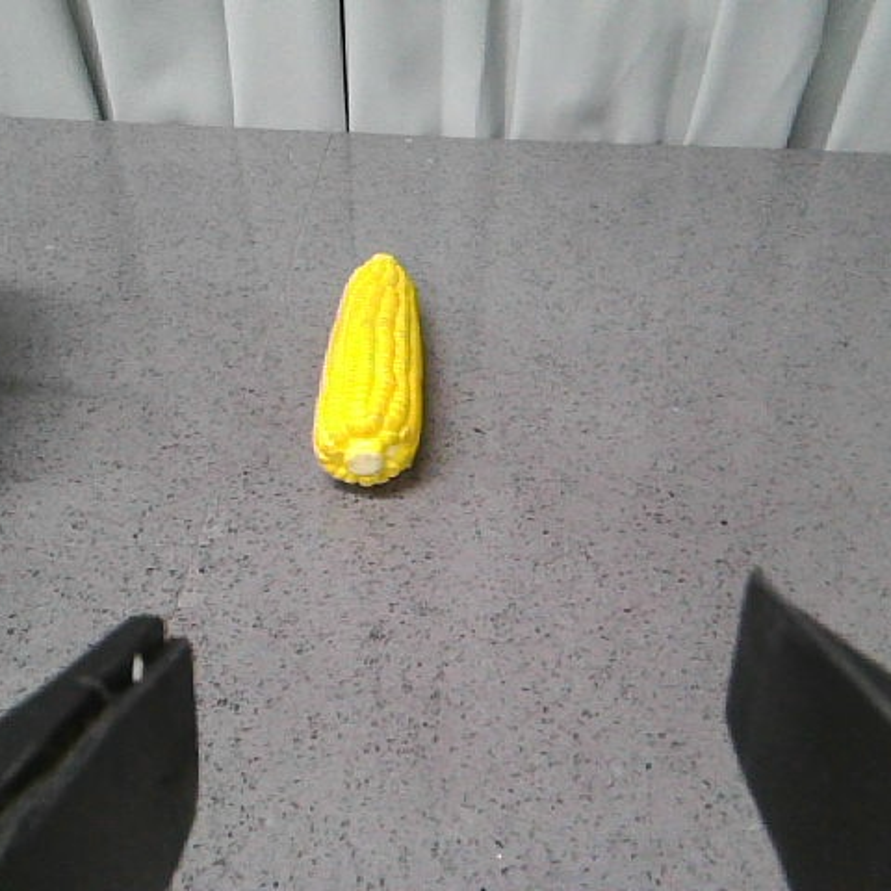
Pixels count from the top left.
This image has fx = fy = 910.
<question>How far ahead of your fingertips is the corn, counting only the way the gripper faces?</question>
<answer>Around 11.5 inches</answer>
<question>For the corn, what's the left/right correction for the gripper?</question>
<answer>1.5 inches to the left</answer>
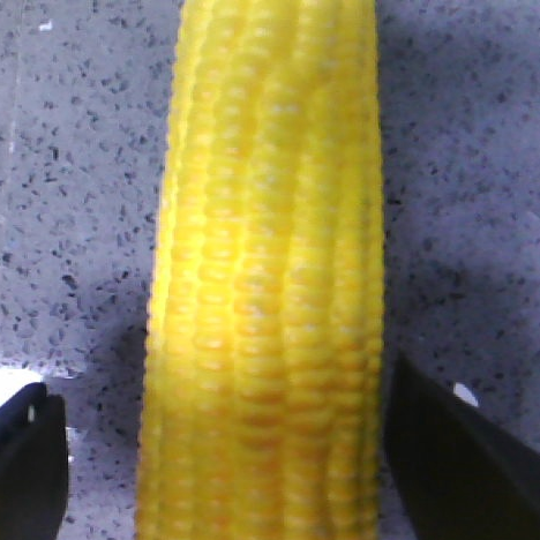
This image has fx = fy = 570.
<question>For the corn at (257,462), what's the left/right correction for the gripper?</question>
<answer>0.2 inches to the right</answer>
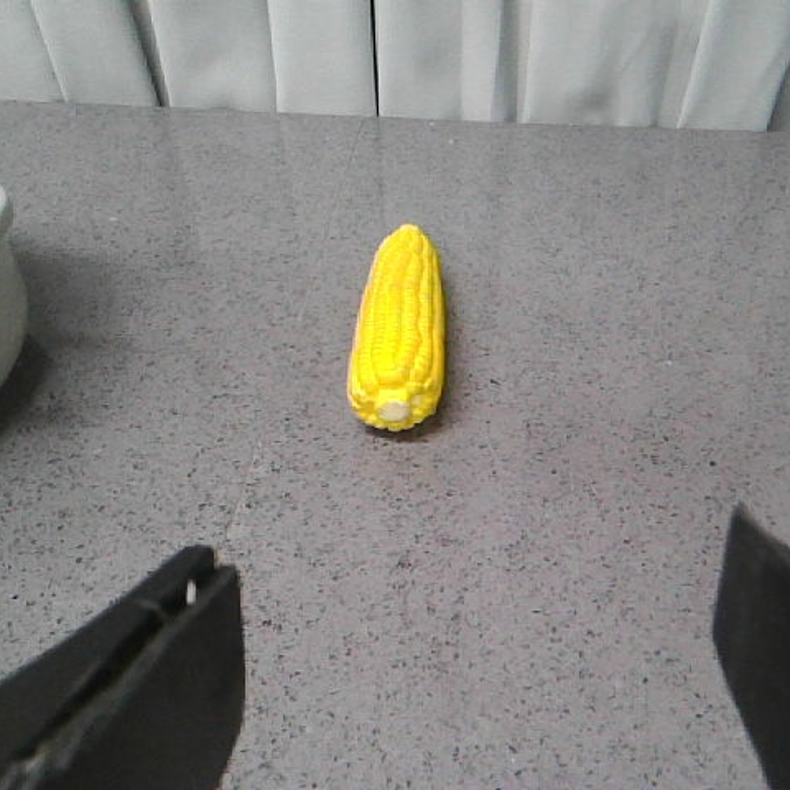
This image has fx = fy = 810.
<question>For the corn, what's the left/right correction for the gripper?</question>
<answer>1.4 inches to the left</answer>
